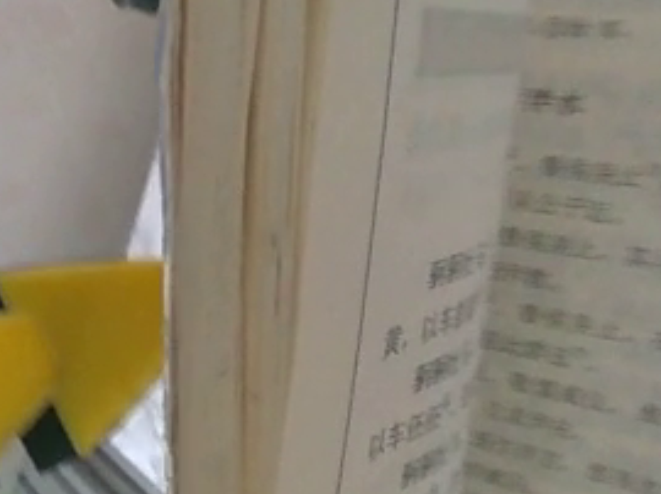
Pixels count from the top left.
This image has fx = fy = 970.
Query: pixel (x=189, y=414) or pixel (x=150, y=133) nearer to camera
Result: pixel (x=189, y=414)
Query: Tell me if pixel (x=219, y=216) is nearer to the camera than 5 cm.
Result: No.
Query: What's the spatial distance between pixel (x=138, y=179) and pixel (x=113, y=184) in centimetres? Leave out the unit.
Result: 2.1
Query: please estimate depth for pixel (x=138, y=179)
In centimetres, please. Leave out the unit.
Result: 76.6
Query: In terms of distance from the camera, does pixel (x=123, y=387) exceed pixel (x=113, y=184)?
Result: No.
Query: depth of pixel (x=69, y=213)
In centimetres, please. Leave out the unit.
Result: 73.9
